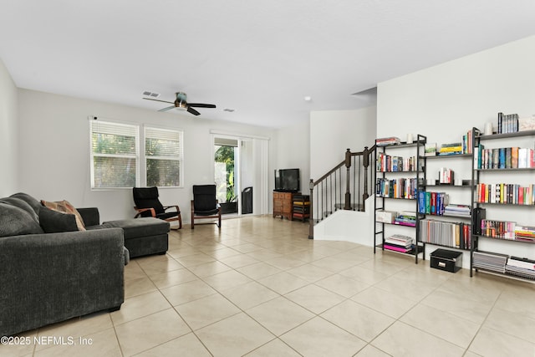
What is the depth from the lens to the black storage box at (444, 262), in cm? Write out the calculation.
Edge pixels: (429, 260), (462, 260)
True size across the line of sight ≈ 40.5 cm
Apparent size = 462 − 429 = 33 px
Focal length ≈ 260 px
Distance from the camera = focal length × true size ÷ apparent size = 260 × 40.5 ÷ 33 = 319.1 cm
